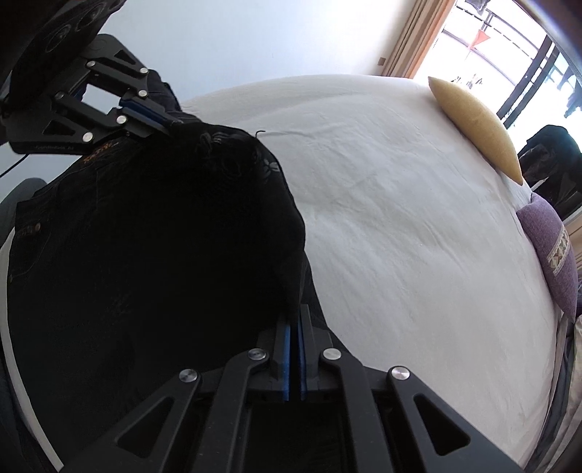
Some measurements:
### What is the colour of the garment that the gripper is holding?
The garment is black.

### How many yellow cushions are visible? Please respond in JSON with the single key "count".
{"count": 1}

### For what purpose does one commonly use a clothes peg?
A clothes peg is commonly used to fasten wet laundry to a line while it dries.

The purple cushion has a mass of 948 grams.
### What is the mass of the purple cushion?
The purple cushion has a mass of 948 grams.

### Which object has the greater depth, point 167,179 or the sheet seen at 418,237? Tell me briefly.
The sheet seen at 418,237, I'd say.

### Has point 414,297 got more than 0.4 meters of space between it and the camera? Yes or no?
no

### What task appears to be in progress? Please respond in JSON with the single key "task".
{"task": "handling a garment on a bed, possibly to fold or spread it"}

